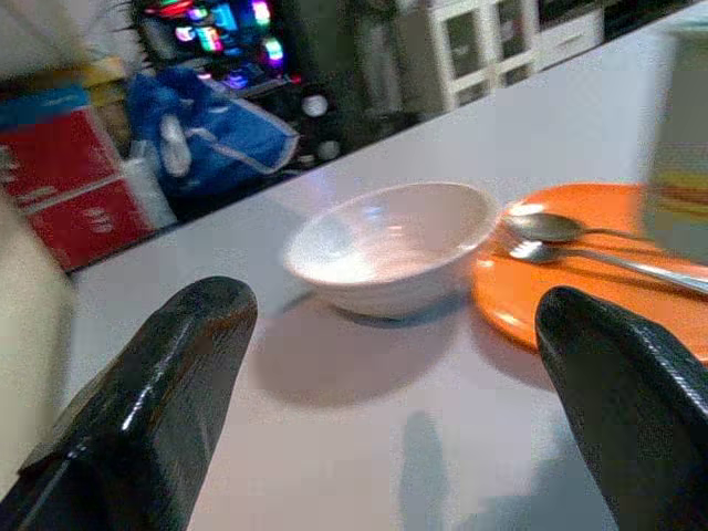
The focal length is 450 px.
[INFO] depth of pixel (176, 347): 6.7 cm
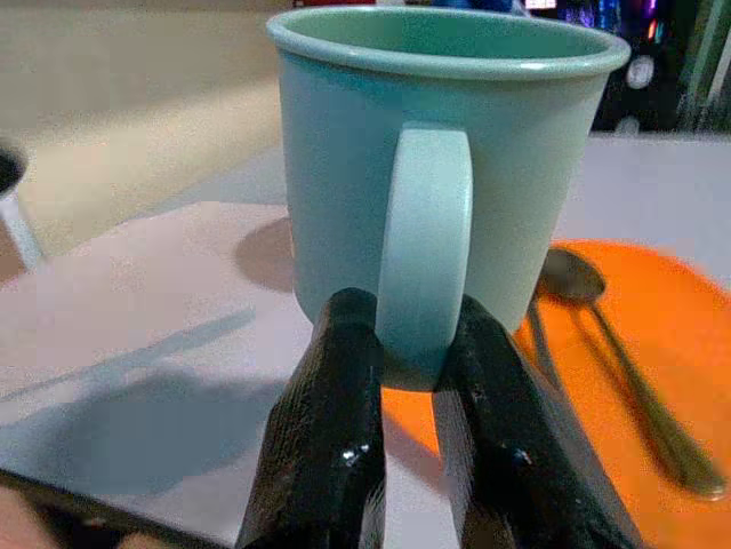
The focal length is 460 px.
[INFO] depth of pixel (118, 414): 23.5 cm
